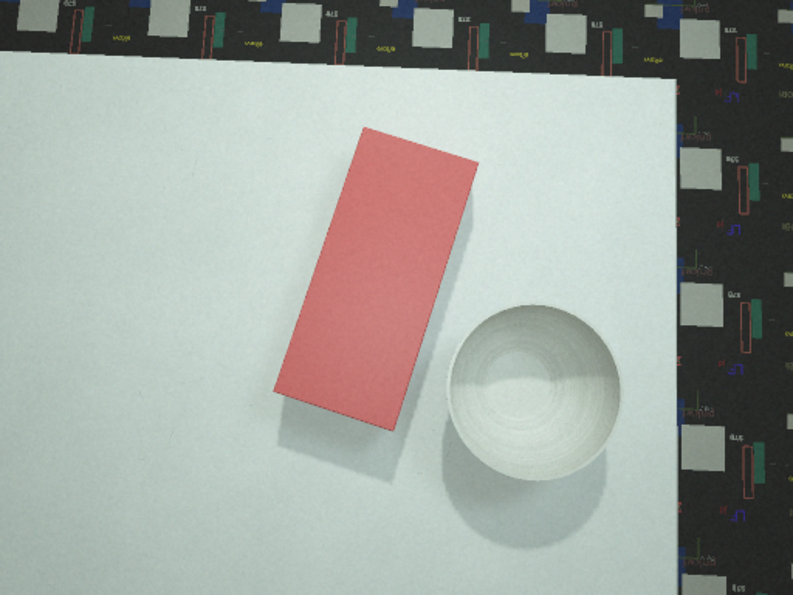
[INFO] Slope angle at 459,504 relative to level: 0°
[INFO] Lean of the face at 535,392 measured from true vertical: 90°
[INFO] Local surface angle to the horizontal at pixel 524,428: 40°
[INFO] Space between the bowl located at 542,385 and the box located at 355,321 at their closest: 0.02 metres
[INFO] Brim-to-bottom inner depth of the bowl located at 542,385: 0.04 metres
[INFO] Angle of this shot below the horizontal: 85°
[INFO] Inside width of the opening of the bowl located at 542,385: 0.10 metres
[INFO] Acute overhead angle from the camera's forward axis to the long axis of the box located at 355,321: 21°
